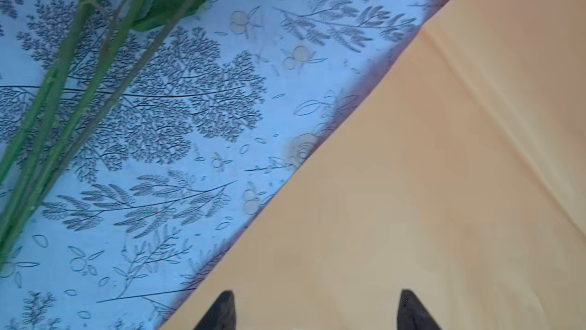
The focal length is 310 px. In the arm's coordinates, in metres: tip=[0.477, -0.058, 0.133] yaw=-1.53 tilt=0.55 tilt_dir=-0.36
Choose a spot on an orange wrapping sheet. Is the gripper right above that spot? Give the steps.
Orange wrapping sheet: pixel (456, 197)
Going straight down, the gripper lands at: (274, 214)
Error right in the picture ≈ 0.147 m
Error up in the picture ≈ 0.003 m
Picture right, in the arm's axes = (cos(yaw), sin(yaw)) = (cos(-1.53), sin(-1.53)) = (0.041, -0.999)
Picture up, in the arm's axes = (-sin(yaw), cos(yaw)) = (0.999, 0.041)
Move = error right · picture right + error up · picture up = 0.147 · (0.041, -0.999) + 0.003 · (0.999, 0.041) = (0.009, -0.147) m
New position = tip + move = (0.477, -0.058) + (0.009, -0.147) = (0.486, -0.205) m
Distance to move = √(0.009² + (-0.147)²) = 0.147 m
Lined up (within 0.02 m)? 0.147 ≥ 0.02, so no
